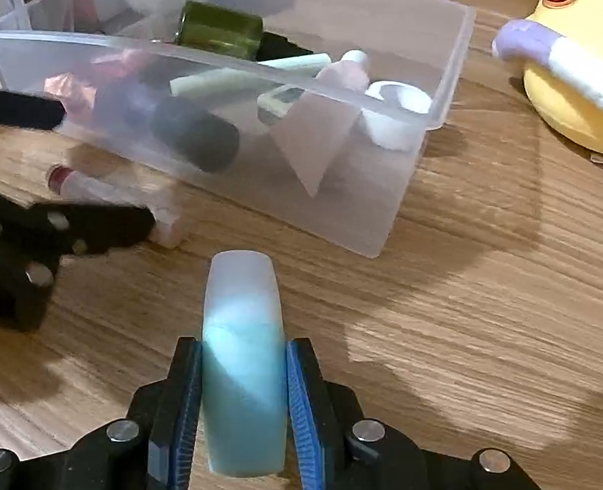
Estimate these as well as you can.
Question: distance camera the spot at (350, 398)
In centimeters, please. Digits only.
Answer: 9.4

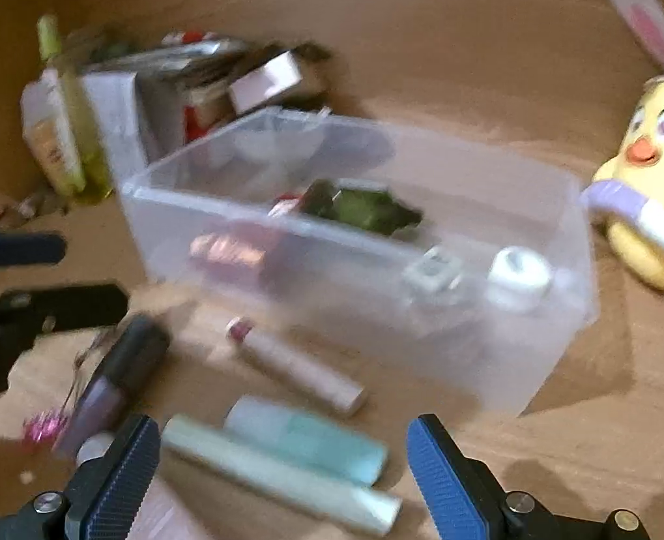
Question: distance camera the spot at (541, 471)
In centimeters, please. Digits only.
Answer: 15.2

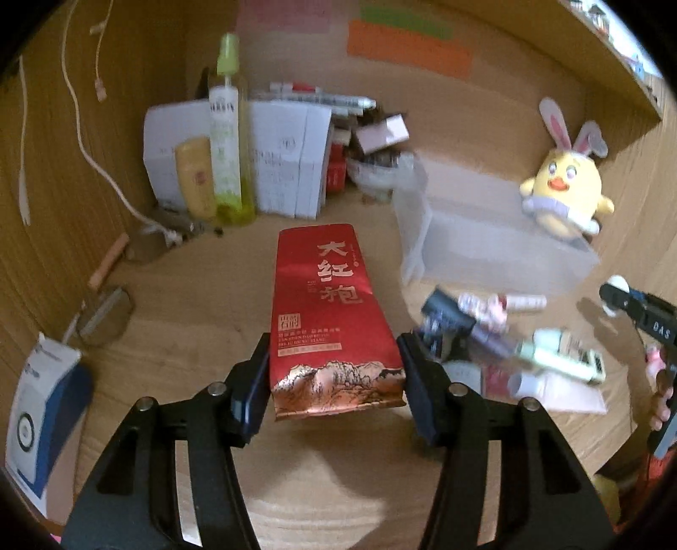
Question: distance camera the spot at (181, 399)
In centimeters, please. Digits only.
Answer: 13.5

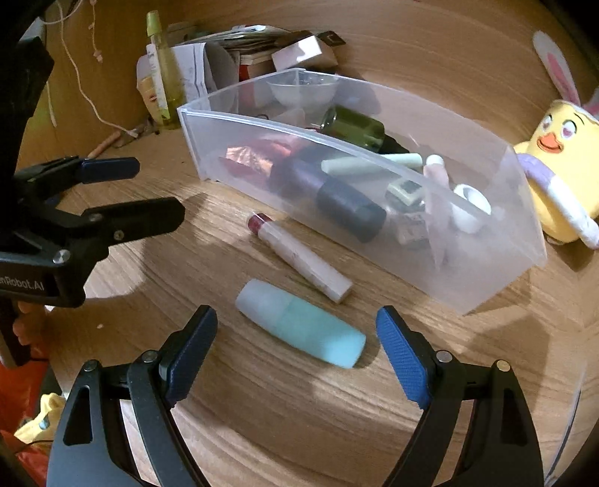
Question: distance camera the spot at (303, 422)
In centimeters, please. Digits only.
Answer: 9.0

